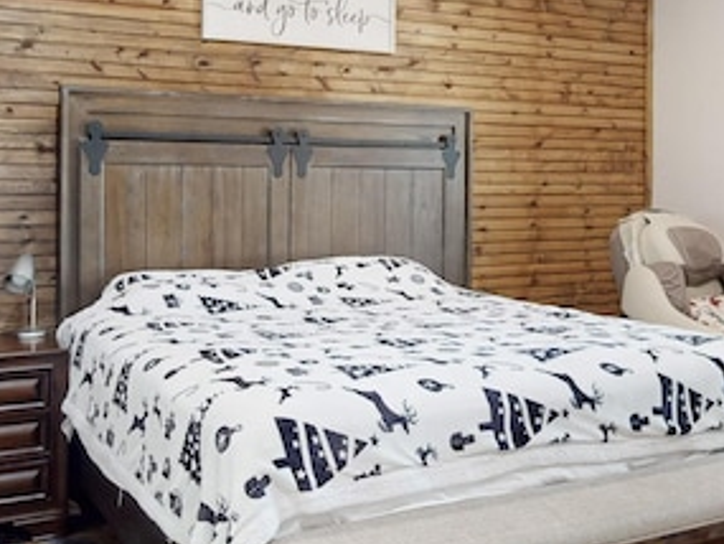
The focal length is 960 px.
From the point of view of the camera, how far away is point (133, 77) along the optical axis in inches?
160

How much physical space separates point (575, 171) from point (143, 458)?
10.6 ft

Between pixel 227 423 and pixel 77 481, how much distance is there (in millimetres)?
1642

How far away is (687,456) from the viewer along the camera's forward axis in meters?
2.72

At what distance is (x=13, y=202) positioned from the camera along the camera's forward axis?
388 cm

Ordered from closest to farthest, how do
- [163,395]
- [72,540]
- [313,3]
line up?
[163,395]
[72,540]
[313,3]

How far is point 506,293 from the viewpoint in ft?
16.6

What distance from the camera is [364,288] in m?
4.12

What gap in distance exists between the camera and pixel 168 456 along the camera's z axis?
8.37 feet

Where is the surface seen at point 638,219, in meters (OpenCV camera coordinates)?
(1.41, -0.27, 4.78)

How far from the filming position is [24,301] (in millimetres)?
3934

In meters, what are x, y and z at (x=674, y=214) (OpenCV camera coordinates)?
(1.62, -0.30, 4.88)

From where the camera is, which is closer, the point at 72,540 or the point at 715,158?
the point at 72,540

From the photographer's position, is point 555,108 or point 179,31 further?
point 555,108

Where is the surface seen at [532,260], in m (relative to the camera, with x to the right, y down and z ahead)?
(0.92, -0.07, 5.13)

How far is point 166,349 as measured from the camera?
2960 millimetres

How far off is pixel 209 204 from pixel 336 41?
3.30 ft

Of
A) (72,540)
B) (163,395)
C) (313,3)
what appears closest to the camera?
(163,395)

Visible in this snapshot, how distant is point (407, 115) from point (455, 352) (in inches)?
80.0

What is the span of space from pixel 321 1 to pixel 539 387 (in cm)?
256

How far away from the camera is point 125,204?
13.1 ft

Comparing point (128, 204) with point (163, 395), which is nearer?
point (163, 395)

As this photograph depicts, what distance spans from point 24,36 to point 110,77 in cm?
37
